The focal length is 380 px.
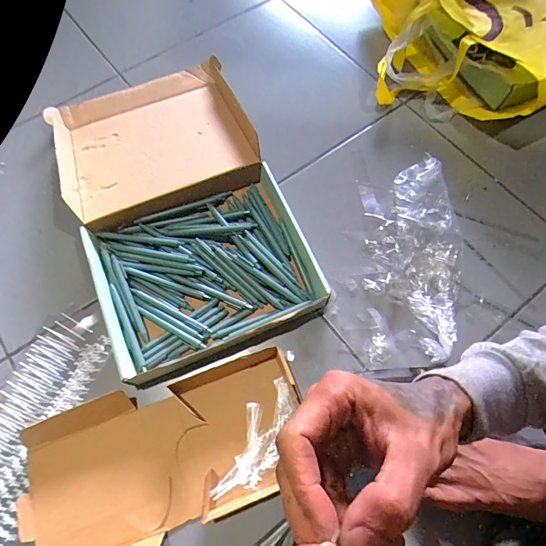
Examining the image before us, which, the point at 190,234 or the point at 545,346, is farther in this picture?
the point at 190,234

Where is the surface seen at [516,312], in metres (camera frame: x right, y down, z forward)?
(0.361, 0.058, 0.560)

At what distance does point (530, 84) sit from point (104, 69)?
75.7 cm

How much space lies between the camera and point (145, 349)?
0.534 meters

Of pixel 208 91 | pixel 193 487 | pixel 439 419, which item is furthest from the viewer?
pixel 208 91

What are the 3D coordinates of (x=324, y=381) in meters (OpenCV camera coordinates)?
(0.031, 0.065, 0.228)

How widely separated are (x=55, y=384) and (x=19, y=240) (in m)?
0.250

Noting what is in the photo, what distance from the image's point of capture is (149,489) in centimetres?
48.0

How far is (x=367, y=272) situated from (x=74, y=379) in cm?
45.1

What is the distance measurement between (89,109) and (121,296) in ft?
1.204

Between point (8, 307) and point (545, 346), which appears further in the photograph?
point (8, 307)

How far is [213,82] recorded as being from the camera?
68.9cm

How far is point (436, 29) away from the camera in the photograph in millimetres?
594

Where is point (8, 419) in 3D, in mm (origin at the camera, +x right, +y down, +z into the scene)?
(-357, 198, 511)

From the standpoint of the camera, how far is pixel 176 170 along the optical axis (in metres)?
0.611

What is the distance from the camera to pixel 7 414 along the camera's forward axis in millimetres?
514

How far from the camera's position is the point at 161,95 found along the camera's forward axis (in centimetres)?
69.7

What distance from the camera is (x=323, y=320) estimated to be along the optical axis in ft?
1.848

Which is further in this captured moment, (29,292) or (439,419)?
(29,292)

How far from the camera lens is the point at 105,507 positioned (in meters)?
0.471

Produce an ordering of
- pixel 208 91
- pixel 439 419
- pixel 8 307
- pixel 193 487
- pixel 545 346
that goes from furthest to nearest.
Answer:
1. pixel 208 91
2. pixel 8 307
3. pixel 193 487
4. pixel 545 346
5. pixel 439 419

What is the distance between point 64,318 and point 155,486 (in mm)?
271

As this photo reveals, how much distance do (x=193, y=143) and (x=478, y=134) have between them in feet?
1.627
